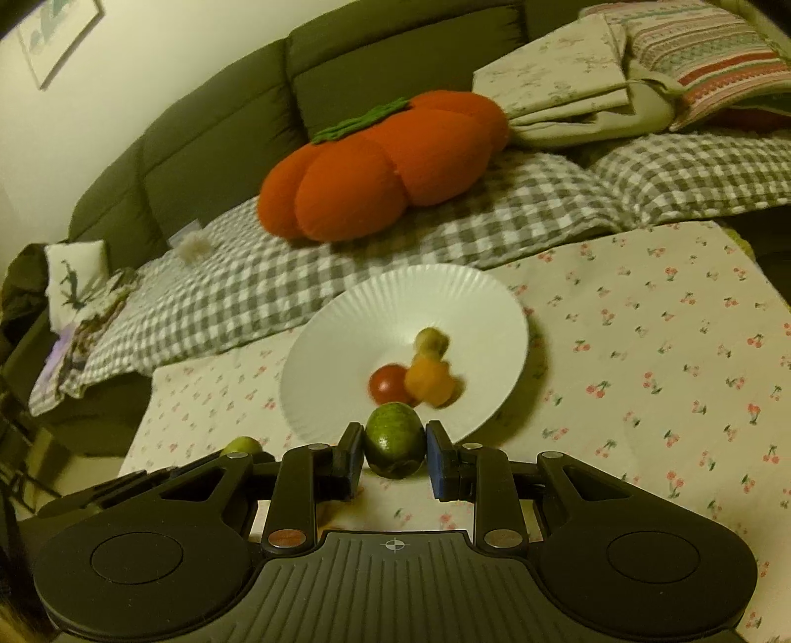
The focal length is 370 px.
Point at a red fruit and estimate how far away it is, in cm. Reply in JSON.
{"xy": [385, 385], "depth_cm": 27.6}
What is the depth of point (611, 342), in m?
0.256
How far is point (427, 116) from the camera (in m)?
0.352
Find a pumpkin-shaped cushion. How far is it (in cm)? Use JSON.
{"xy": [347, 188], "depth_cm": 35.2}
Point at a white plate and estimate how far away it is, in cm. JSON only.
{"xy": [369, 327], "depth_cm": 34.9}
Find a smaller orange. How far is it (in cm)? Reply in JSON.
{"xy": [429, 383], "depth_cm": 25.2}
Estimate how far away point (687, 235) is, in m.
0.272
